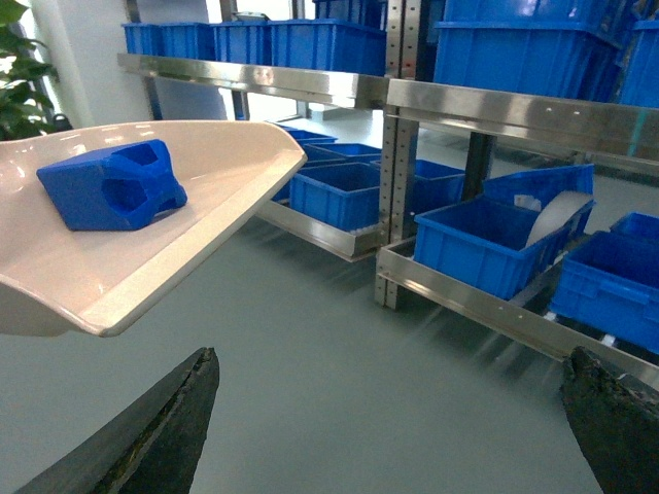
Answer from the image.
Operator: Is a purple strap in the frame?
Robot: no
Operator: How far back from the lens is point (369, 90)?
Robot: 1.233 m
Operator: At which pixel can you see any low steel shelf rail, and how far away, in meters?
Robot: (484, 298), 1.180 m
